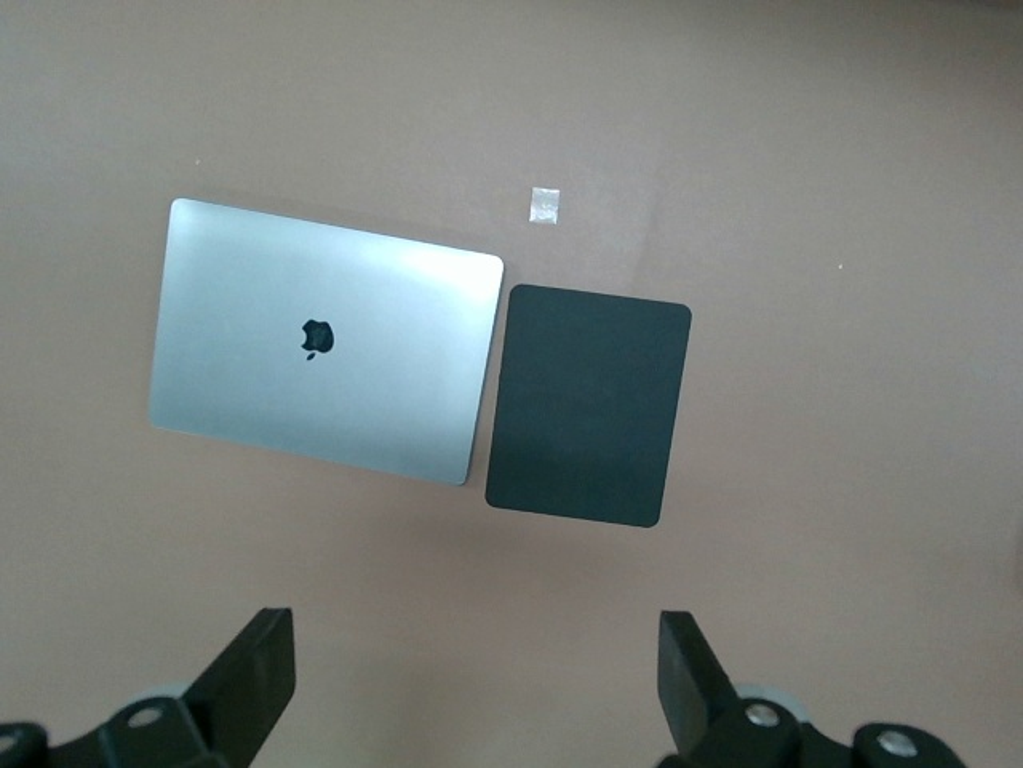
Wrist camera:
If the image is split into two equal columns numbered 0 and 1 from the right, which holds the laptop, column 0 or column 1?

column 1

The laptop sits toward which compass direction, west or east, if this photo was taken with the camera level and looking north?

west

